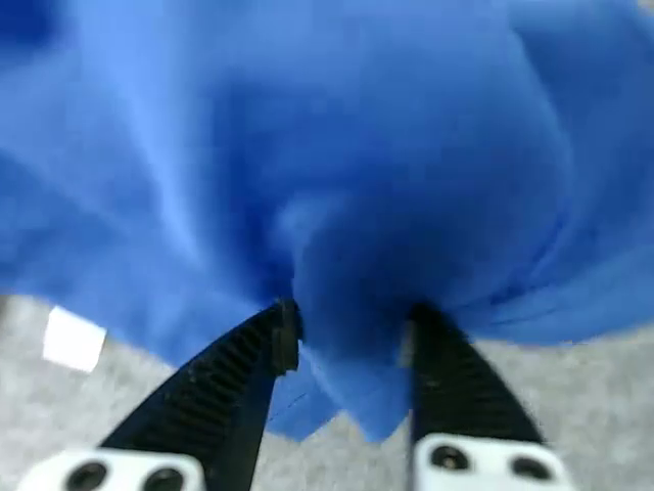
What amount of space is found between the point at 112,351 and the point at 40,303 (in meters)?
0.024

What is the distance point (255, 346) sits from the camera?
0.108m

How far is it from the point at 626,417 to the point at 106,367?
172 mm

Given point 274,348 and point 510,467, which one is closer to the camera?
point 510,467

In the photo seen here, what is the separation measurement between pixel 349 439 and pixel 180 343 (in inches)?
2.87

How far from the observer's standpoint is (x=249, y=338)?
111 mm

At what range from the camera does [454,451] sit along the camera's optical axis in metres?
0.075

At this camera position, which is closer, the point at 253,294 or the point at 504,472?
the point at 504,472

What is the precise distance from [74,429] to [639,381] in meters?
0.188

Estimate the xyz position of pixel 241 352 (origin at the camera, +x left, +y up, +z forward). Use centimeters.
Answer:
(1.6, -2.5, 10.6)

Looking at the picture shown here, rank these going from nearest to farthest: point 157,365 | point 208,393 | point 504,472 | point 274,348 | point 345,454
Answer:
point 504,472 < point 208,393 < point 274,348 < point 157,365 < point 345,454

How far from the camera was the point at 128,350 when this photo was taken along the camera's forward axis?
0.449 feet

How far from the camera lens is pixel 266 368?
111 millimetres

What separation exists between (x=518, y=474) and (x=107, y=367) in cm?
11.9

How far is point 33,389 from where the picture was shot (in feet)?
0.494

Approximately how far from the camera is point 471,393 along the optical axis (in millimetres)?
91

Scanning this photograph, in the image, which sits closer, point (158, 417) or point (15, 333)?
point (158, 417)

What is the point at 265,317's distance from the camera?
119 millimetres

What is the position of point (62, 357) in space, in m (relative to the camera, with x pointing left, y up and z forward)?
(0.076, -0.035, 0.141)

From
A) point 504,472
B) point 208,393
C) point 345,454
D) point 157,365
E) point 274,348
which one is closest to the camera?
point 504,472

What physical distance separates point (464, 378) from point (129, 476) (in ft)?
0.210

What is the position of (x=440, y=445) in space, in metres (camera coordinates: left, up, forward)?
(-0.021, -0.033, 0.076)

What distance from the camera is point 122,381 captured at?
0.147m
